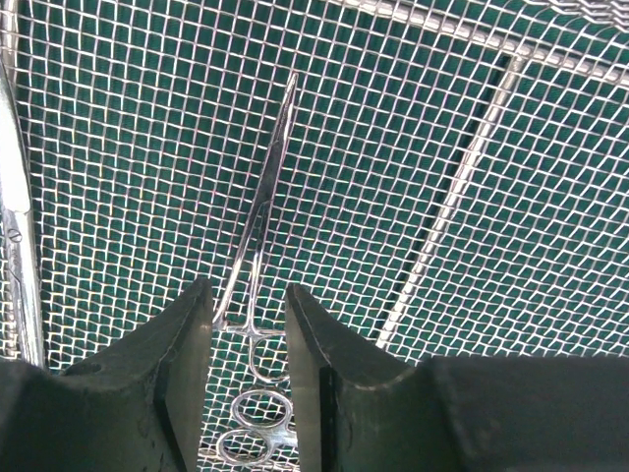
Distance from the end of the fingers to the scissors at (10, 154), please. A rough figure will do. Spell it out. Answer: Nine centimetres.
